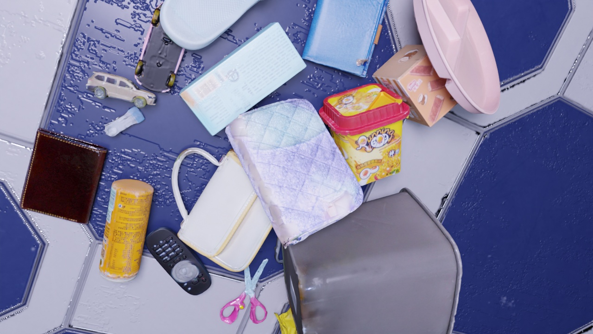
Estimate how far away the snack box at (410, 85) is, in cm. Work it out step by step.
Edge pixels: (392, 56), (444, 115)
Real span ≈ 12.1 cm
Span in the image = √((444 − 392)² + (115 − 56)²) = 79 px
Focal length ≈ 430 px
Distance from the camera = focal length × real span / span in the image = 430 × 12.1 / 79 = 65.9 cm
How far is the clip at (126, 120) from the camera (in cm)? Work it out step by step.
Edge pixels: (105, 134), (141, 112)
Real span ≈ 6.0 cm
Span in the image = √((141 − 105)² + (134 − 112)²) = 42 px
Distance from the camera = focal length × real span / span in the image = 430 × 6.0 / 42 = 61.4 cm
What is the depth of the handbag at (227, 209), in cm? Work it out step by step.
Edge pixels: (183, 150), (244, 270)
Real span ≈ 20.4 cm
Span in the image = √((244 − 183)² + (270 − 150)²) = 135 px
Distance from the camera = focal length × real span / span in the image = 430 × 20.4 / 135 = 65.0 cm
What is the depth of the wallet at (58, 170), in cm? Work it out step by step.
Edge pixels: (72, 137), (52, 216)
Real span ≈ 11.6 cm
Span in the image = √((72 − 52)² + (216 − 137)²) = 81 px
Distance from the camera = focal length × real span / span in the image = 430 × 11.6 / 81 = 61.6 cm
